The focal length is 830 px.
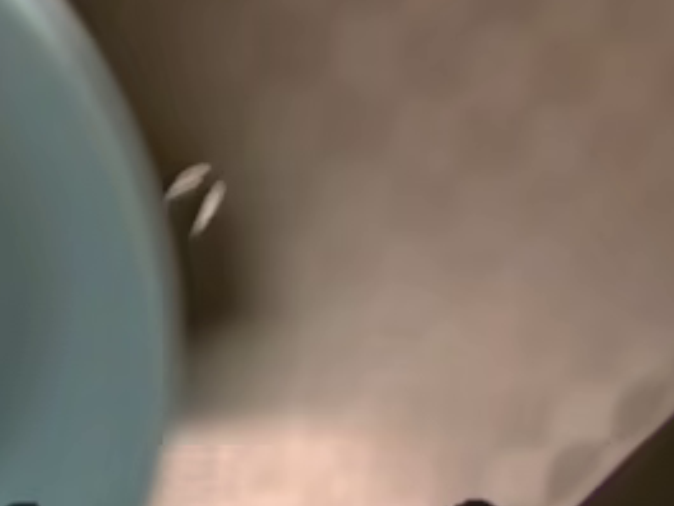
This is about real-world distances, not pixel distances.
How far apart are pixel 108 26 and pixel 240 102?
2.3 centimetres

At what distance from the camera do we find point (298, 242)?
13.7cm

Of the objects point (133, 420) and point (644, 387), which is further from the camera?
point (644, 387)

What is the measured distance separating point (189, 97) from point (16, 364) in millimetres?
50

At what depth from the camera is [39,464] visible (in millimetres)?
128

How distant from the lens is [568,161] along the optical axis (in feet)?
0.490

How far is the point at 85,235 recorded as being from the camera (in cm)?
12.5

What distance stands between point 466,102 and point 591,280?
0.134 feet

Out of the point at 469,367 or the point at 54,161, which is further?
the point at 469,367

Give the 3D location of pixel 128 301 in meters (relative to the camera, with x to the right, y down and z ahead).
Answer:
(-0.033, 0.008, 0.128)

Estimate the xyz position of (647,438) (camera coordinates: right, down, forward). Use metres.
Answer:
(0.059, 0.036, 0.165)

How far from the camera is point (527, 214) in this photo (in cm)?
14.9

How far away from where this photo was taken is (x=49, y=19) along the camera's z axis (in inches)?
4.68

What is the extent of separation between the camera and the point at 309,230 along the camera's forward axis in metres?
0.137

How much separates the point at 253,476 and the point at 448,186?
6.0 centimetres

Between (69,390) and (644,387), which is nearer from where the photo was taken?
(69,390)

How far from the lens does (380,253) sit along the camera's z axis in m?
0.141

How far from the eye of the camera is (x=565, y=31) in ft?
0.476

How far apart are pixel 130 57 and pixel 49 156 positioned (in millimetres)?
20

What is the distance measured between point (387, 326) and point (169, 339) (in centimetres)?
3.8

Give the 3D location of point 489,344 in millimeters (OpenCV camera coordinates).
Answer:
(27, 16, 151)
